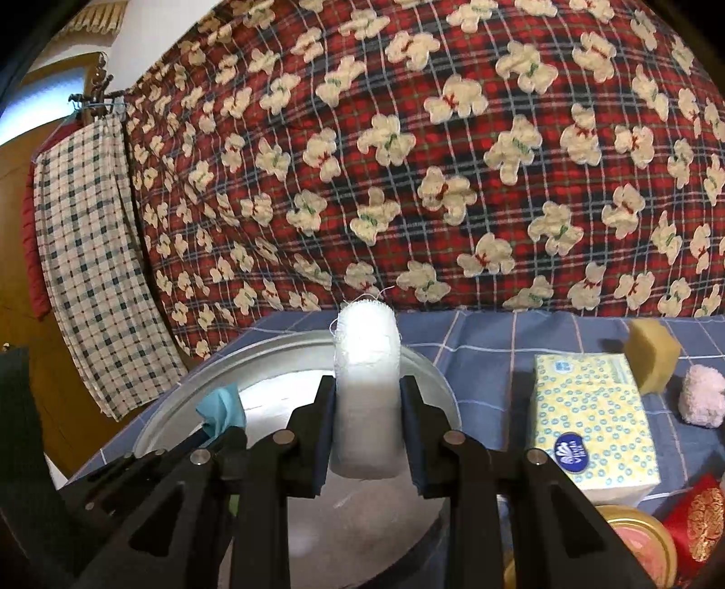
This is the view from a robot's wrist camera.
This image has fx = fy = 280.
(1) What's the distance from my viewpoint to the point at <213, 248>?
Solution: 598 mm.
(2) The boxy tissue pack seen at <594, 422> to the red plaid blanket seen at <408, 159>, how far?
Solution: 331 mm.
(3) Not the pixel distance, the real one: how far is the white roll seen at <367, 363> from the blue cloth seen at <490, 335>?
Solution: 267 mm.
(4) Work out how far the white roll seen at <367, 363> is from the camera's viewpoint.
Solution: 113 mm.
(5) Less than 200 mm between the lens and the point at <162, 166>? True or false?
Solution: False.
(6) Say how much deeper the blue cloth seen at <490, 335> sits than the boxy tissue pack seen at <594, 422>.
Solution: 207 mm.
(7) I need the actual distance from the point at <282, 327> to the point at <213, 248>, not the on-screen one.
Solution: 309 mm.
